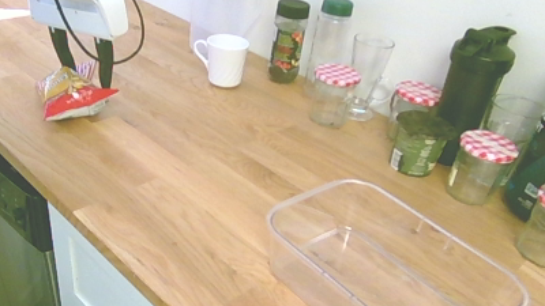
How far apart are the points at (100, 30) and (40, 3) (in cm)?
13.7
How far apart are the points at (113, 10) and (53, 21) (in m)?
0.141
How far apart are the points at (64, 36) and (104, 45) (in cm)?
10.1
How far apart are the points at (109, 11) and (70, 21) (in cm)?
9.8
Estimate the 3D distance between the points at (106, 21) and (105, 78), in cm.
11.7
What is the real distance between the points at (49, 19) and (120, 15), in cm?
15.1
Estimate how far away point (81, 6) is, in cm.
82.7
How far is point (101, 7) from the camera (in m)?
0.791
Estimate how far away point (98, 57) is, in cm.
87.4
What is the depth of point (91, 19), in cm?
82.5
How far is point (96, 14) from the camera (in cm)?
81.3
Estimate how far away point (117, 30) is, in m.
0.818
